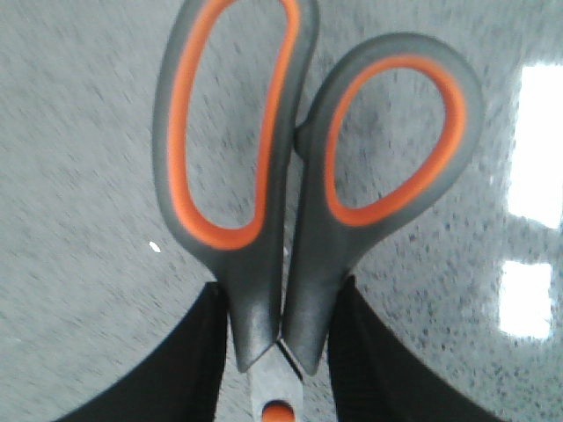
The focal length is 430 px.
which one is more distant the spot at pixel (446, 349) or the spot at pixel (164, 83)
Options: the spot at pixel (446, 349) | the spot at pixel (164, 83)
the spot at pixel (446, 349)
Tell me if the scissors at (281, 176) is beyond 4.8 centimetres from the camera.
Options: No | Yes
Yes
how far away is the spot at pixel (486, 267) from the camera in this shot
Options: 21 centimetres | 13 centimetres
21 centimetres
